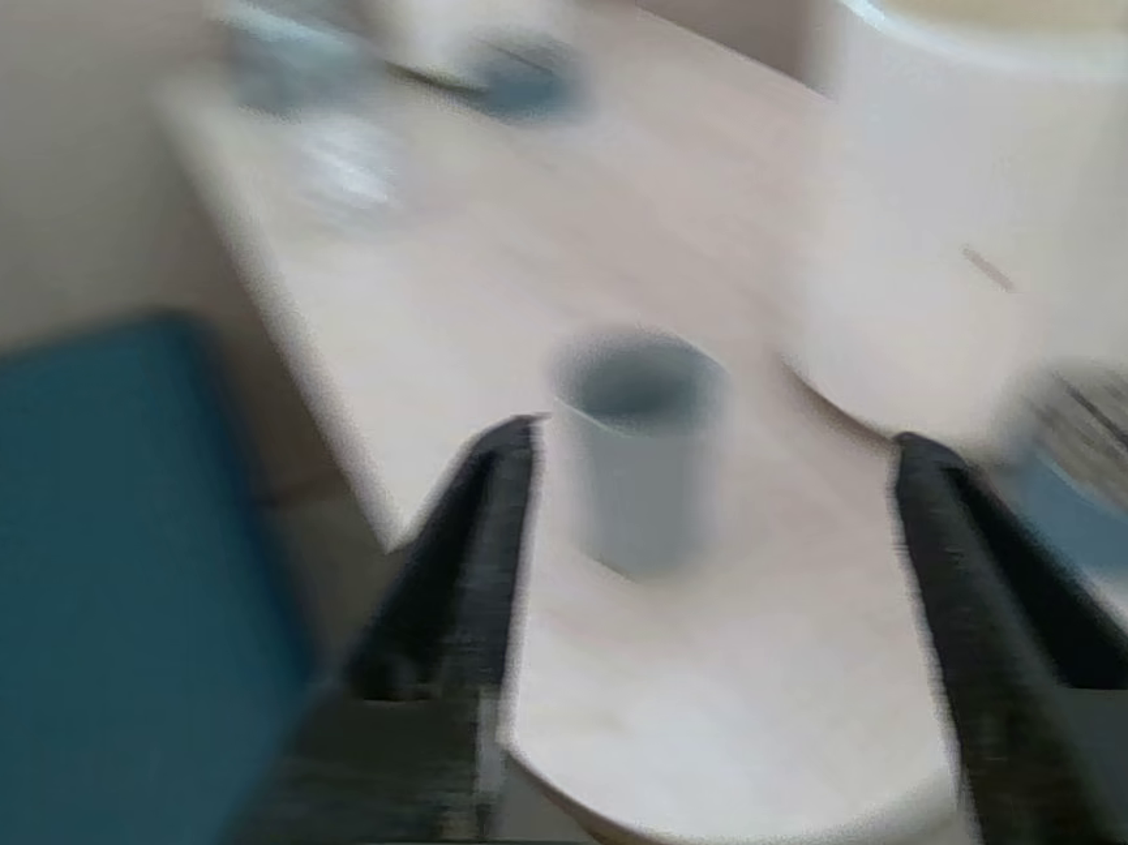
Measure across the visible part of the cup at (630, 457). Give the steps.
Physical span ~ 6.7 cm
Edges: (576, 467), (709, 444)
Span in the image = sqrt((709 - 576)**2 + (467 - 444)**2) = 135 px
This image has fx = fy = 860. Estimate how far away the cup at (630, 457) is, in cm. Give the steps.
Depth = focal length * physical span / span in the image = 860 * 6.7 / 135 = 42.7 cm
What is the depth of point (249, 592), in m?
0.827
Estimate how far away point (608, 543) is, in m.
0.462
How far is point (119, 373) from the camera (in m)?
1.107
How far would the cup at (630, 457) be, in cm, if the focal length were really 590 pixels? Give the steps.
Depth = focal length * physical span / span in the image = 590 * 6.7 / 135 = 29.3 cm
